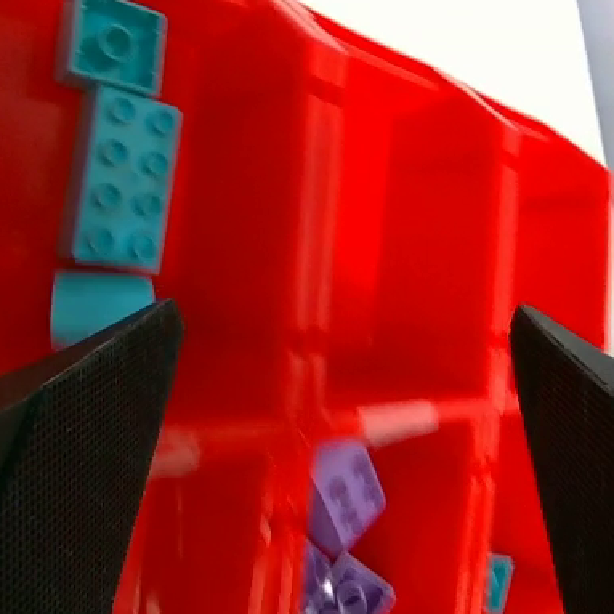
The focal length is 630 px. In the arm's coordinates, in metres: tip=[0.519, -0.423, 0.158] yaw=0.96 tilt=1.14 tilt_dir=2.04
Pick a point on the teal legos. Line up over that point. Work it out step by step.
Teal legos: pixel (116, 154)
Where the gripper would land: (129, 293)
Error right in the image ≈ -0.008 m
Error up in the image ≈ 0.050 m
Image right, in the arm's axes = (cos(yaw), sin(yaw)) = (cos(0.96), sin(0.96)) = (0.574, 0.819)
Image up, in the arm's axes = (-sin(yaw), cos(yaw)) = (-0.819, 0.574)
Move = error right × image right + error up × image up = -0.008 × (0.574, 0.819) + 0.050 × (-0.819, 0.574) = (-0.046, 0.022) m
Goal = tip + move = (0.519, -0.423) + (-0.046, 0.022) = (0.473, -0.401) m
Distance to move = √((-0.046)² + 0.022²) = 0.051 m
Lined up before moving (within 0.02 m)? 0.051 ≥ 0.02, so no
